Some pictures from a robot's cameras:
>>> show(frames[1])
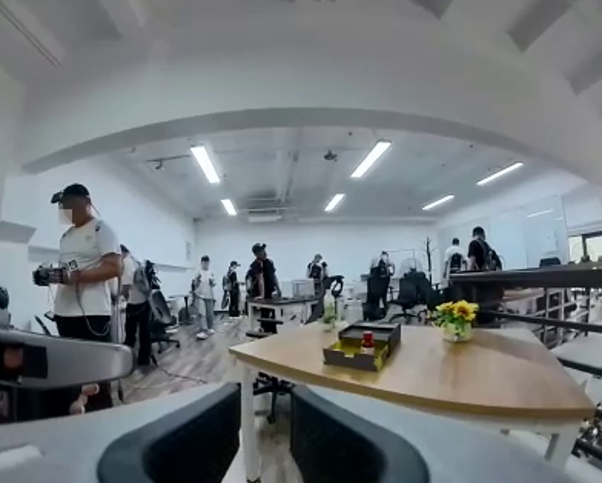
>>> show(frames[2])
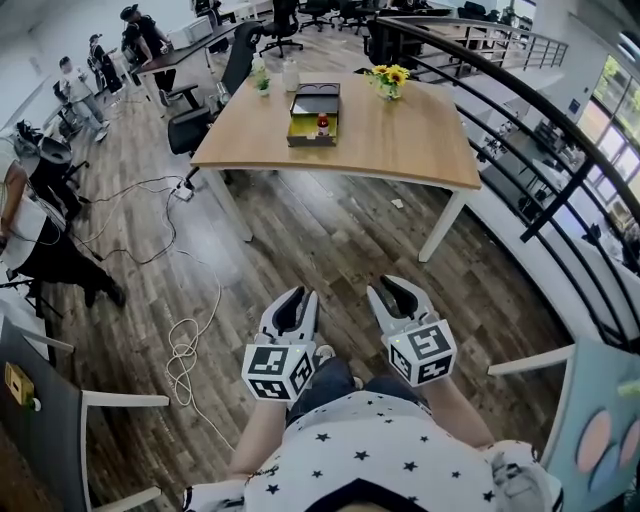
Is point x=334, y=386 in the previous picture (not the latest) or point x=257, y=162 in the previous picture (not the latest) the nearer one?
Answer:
Point x=334, y=386 in the previous picture (not the latest)
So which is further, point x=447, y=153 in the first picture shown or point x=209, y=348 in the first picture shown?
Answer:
Point x=447, y=153 in the first picture shown
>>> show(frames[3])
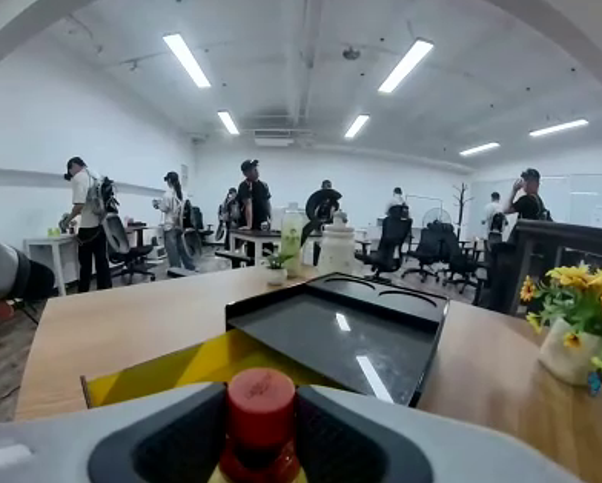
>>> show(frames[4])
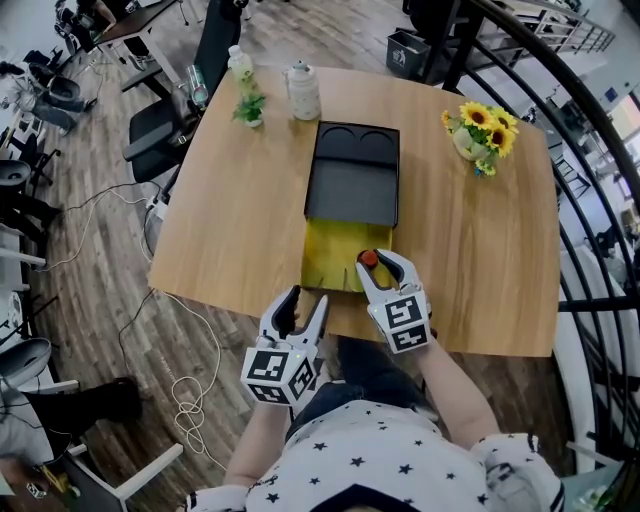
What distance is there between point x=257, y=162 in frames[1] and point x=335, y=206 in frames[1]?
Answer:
Around 8.2 feet
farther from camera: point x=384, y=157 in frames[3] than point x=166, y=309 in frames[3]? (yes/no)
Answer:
Yes
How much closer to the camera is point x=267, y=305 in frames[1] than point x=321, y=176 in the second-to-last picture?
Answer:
9.2 feet
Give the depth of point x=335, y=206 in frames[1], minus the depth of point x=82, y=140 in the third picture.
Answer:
12.9 feet
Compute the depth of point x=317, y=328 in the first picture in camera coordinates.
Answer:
Around 4.1 feet
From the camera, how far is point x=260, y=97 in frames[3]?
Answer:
Around 14.0 feet
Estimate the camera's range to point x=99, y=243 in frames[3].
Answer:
Around 6.0 feet
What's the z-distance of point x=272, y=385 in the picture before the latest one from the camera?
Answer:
Around 0.3 feet
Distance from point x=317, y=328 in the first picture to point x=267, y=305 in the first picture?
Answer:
Around 5.0 feet
